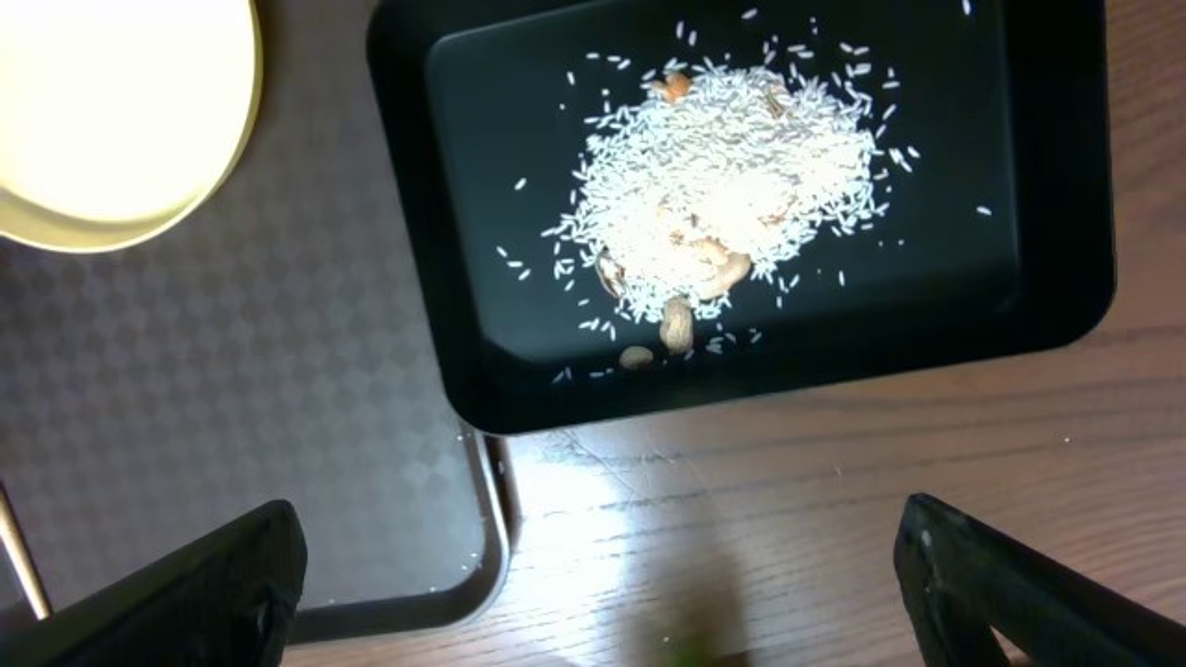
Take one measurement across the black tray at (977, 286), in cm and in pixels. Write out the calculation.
Actual size ≈ 28.2 cm
Opposite edges: (407, 218), (1109, 189)
Size in the image = √((1109 - 407)² + (218 - 189)²) = 703 px
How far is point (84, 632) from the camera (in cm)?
6.0
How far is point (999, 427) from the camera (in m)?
0.283
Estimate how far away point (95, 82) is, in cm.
28.2
